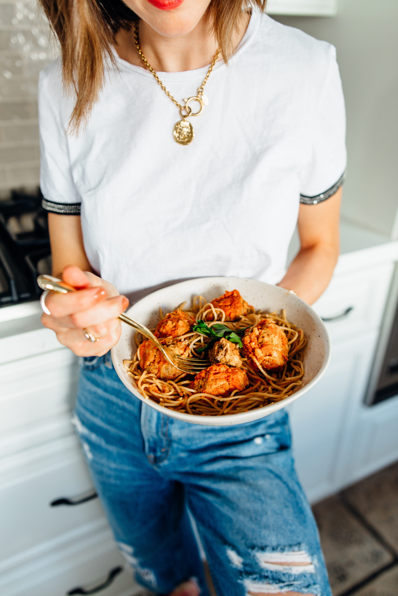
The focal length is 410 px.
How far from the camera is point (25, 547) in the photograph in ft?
3.39

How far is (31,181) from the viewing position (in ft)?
4.65

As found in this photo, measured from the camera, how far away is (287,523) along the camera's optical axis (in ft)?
2.17

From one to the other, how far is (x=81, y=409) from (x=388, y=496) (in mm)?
1300

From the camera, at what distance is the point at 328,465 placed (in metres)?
1.46

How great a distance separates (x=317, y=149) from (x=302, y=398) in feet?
2.44

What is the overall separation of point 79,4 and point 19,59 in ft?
2.77

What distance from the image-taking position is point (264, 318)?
0.70 metres

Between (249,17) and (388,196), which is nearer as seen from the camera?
(249,17)

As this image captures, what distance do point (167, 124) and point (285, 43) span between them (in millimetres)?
246

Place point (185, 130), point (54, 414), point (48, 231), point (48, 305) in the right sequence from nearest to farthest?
point (48, 305) < point (185, 130) < point (54, 414) < point (48, 231)

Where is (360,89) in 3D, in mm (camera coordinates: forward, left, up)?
(1155, -452, 587)

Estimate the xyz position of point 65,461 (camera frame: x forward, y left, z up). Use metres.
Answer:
(1.00, 0.33, -0.40)

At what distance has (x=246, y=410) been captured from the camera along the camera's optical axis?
1.84 ft

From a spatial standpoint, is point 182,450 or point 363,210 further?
point 363,210

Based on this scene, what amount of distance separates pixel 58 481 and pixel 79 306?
2.38ft

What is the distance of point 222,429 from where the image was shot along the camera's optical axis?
721mm

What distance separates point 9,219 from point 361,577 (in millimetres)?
1545

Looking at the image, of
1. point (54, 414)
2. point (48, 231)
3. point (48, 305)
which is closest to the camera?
point (48, 305)

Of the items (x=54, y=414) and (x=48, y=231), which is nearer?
(x=54, y=414)

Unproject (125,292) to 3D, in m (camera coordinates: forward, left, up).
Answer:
(0.77, 0.14, 0.01)

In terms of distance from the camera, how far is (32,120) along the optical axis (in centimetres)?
134

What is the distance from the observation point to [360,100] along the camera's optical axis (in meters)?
1.17
